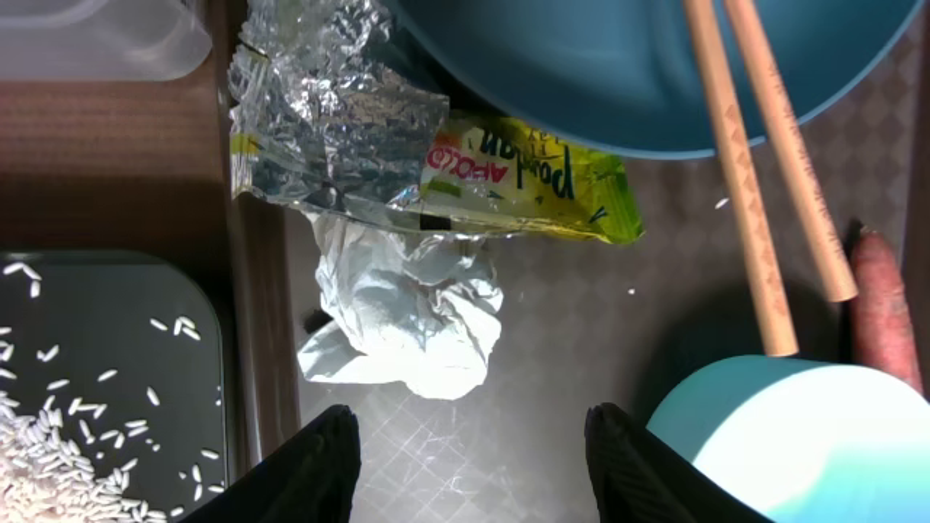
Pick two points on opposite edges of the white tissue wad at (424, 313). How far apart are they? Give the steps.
True span ≈ 5.9 cm
Edge pixels: (320, 298), (499, 324)
Span in the image = √((499 - 320)² + (324 - 298)²) = 181 px
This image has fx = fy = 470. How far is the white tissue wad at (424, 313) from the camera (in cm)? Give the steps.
Distance = focal length × true span / span in the image = 470 × 5.9 / 181 = 15.3 cm
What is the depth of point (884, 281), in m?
0.20
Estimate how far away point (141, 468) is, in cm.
17.1
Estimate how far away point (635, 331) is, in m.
0.20
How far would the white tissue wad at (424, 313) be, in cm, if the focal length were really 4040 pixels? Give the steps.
Distance = focal length × true span / span in the image = 4040 × 5.9 / 181 = 131.7 cm
